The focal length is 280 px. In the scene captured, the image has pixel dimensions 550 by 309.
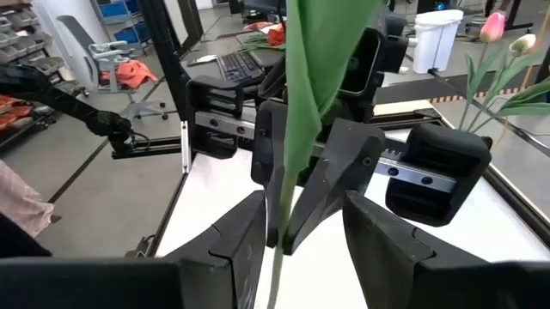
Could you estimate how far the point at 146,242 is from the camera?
0.551m

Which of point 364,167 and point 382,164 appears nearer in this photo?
point 364,167

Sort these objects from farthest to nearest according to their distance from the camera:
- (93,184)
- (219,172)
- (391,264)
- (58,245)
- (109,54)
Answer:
1. (109,54)
2. (93,184)
3. (58,245)
4. (219,172)
5. (391,264)

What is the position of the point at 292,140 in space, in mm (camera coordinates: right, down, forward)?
(5, -6, 95)

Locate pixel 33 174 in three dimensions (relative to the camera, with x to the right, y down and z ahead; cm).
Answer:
(-206.9, 15.1, 233.6)

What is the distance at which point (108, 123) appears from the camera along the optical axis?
31.11 inches

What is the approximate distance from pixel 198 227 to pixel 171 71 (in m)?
0.397

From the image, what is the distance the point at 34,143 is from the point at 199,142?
3588 mm

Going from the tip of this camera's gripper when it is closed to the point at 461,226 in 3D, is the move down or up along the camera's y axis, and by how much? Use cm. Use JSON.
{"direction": "down", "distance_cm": 11.4}

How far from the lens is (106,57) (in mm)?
2563

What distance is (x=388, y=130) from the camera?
2.728 ft

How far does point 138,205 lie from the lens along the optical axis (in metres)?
1.887

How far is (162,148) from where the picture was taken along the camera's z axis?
34.10 inches

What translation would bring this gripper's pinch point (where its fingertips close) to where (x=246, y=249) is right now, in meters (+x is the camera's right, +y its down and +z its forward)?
(-0.019, 0.005, -0.038)

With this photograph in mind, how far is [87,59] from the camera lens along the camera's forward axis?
258.3cm

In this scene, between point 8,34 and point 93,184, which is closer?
point 93,184

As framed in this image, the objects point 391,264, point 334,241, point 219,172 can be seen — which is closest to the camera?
point 391,264

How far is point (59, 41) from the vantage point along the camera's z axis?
10.775 feet

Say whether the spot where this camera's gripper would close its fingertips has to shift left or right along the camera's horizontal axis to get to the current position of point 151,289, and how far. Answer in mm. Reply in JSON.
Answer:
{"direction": "left", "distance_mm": 27}

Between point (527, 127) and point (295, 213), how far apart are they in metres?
2.904

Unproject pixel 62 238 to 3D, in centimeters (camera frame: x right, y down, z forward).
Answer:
(-134.8, 50.7, 172.1)

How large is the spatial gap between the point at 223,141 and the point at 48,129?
3.865m

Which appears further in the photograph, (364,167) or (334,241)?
(334,241)

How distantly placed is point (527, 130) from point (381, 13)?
9.134ft

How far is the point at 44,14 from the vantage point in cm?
313.6

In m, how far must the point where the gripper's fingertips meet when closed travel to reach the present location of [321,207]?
0.020

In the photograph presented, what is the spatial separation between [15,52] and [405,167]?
4.012 meters
